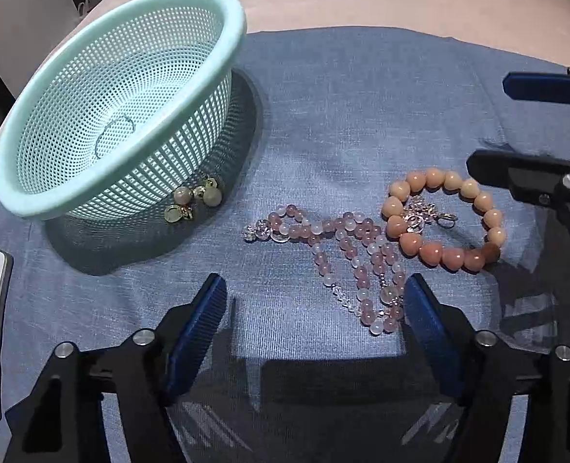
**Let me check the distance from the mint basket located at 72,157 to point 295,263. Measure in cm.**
21.5 cm

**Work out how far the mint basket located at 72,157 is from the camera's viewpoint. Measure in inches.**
8.2 in

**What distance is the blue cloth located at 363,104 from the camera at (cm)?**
19.4 cm

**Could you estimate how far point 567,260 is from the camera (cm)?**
12.3 cm

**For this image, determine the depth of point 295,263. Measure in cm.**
15.3 cm

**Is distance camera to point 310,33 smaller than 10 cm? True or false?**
false

